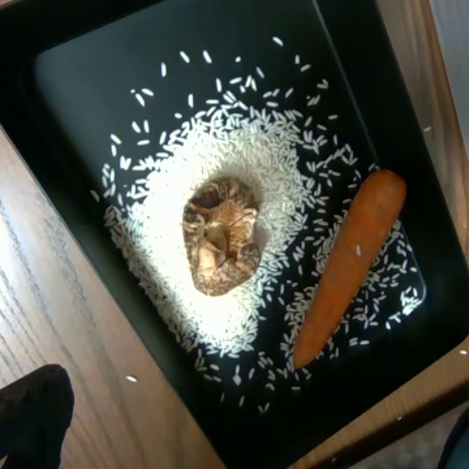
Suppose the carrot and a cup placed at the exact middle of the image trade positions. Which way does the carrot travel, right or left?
left

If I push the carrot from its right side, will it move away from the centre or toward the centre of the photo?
toward the centre

